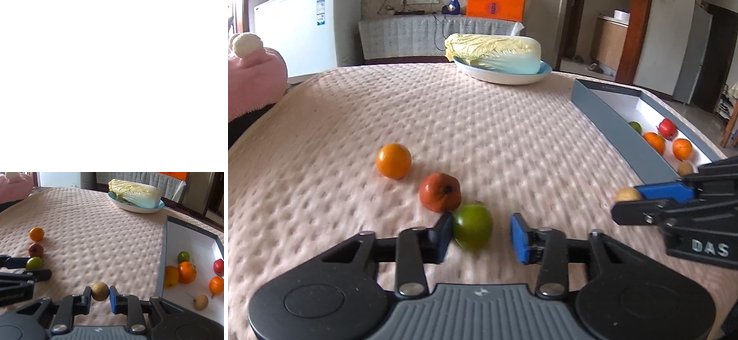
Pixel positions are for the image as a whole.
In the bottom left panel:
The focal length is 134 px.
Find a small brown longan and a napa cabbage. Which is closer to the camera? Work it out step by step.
Small brown longan: pixel (100, 294), depth ≈ 12.6 cm
Napa cabbage: pixel (135, 193), depth ≈ 38.8 cm
Compare the depths: 12.6 < 38.8
Closer to the camera: small brown longan
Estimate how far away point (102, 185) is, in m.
1.742
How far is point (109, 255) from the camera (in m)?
0.252
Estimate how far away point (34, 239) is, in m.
0.265
